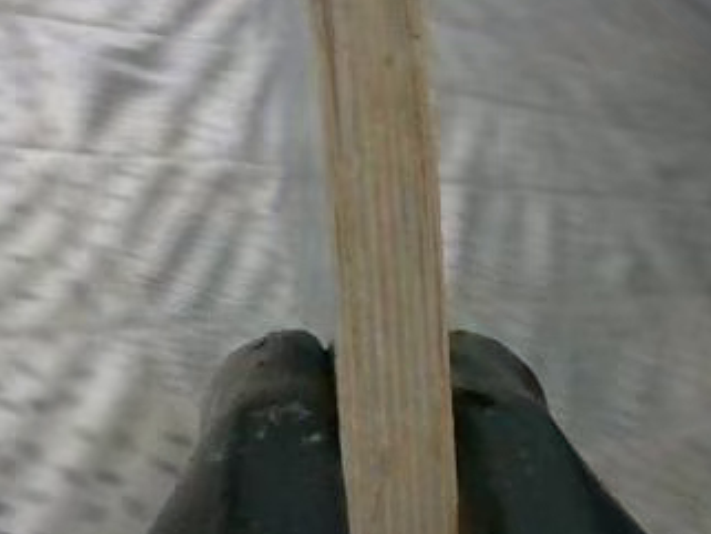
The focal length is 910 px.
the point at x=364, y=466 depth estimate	6.4 cm
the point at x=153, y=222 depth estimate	40.9 cm
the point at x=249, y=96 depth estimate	52.1 cm
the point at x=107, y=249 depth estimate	38.3 cm
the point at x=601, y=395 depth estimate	54.3 cm
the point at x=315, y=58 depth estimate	7.1 cm
